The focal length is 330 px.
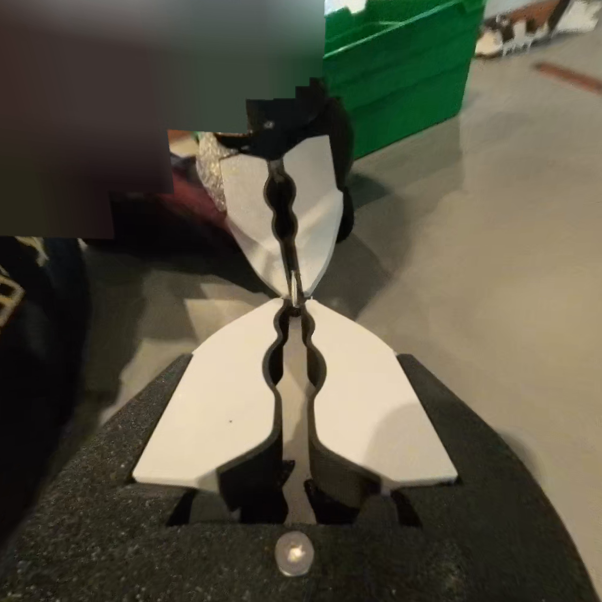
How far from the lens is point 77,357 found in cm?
24.7

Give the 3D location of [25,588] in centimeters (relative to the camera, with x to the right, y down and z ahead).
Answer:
(-4.0, 4.2, 4.3)

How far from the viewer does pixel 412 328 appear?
20.4 cm

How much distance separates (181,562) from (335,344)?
0.217 ft

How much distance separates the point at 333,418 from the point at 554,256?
223 millimetres

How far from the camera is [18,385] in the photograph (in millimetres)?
173

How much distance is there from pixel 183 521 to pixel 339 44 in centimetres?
58.3

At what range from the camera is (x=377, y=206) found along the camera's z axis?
0.31 m

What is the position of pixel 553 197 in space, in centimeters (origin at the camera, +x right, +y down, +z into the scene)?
(19.5, -7.7, 26.3)

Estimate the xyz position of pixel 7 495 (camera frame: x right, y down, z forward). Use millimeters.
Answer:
(-153, 102, 159)

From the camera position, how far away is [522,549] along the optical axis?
1.96 inches

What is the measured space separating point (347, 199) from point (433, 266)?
0.08 metres

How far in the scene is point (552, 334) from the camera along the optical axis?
0.18m

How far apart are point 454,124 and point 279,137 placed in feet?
0.94

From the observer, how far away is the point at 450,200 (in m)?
0.29

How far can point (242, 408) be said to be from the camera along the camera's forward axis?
75 mm

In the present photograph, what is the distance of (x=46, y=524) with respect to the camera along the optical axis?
0.05 meters

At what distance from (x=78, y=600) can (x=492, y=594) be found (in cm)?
5.6
